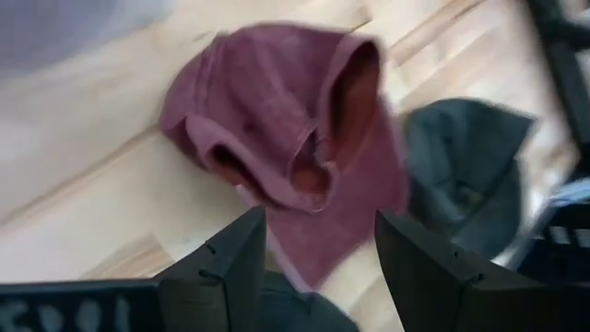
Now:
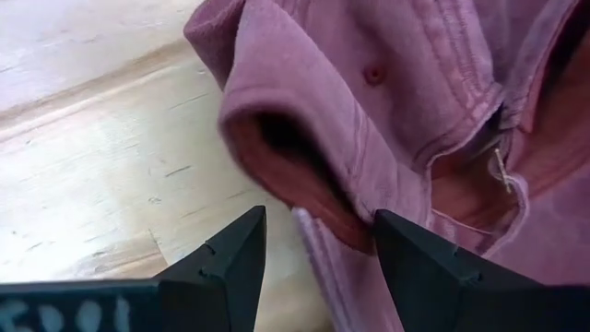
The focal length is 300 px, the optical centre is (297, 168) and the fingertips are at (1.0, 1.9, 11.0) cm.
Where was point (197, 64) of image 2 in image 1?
[159, 136]
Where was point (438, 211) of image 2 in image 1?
[296, 190]
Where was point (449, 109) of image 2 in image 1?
[285, 142]
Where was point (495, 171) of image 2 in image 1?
[318, 163]
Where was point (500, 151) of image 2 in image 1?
[317, 153]
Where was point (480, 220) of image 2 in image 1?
[317, 190]
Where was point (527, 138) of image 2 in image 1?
[331, 143]
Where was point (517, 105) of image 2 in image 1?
[321, 129]
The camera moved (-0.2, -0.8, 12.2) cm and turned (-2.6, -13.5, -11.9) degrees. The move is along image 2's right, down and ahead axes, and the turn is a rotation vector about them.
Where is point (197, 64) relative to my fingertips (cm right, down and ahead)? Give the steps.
Match in image 1: (159, 136)
Lens distortion: small
With the camera's turn undone = (159, 136) rotated by (2.6, 13.5, 11.9) degrees = (246, 106)
Shift in x = 246 - 197 = 49 px
Pixels from centre = 246 - 297 = -51 px
Depth = (focal length * move right - pixels from centre * move ahead) / shift = (300 * (-0.2) - (-51) * 12.2) / 49 = (-60 - (-622.2)) / 49 = 562.2 / 49 = 11.5 cm
Right of the camera = (x - centre x) * depth / focal length = (197 - 297) * 11.5 / 300 = -3.8 cm
Down from the camera = (y - centre y) * depth / focal length = (64 - 168) * 11.5 / 300 = -4.0 cm
From the fingertips = (right, down, depth) - fingertips = (-3.8, -4.0, 11.5) - (1.0, 1.9, 11.0) = (-4.8, -5.9, 0.5) cm
Between the fingers? no
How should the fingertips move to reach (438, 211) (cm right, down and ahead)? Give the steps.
Match in image 1: (296, 190)
Lens distortion: small
With the camera's turn undone = (296, 190) rotated by (2.6, 13.5, 11.9) degrees = (364, 184)
Shift in x = 364 - 438 = -74 px
Pixels from centre = 364 - 297 = 67 px
Depth = (focal length * move right - pixels from centre * move ahead) / shift = (300 * (-0.2) - 67 * 12.2) / (-74) = (-60 - 817.4) / (-74) = -877.4 / (-74) = 11.9 cm
Right of the camera = (x - centre x) * depth / focal length = (438 - 297) * 11.9 / 300 = 5.6 cm
Down from the camera = (y - centre y) * depth / focal length = (211 - 168) * 11.9 / 300 = 1.7 cm
From the fingertips = (right, down, depth) - fingertips = (5.6, 1.7, 11.9) - (1.0, 1.9, 11.0) = (4.6, -0.2, 0.9) cm
Between the fingers? maybe
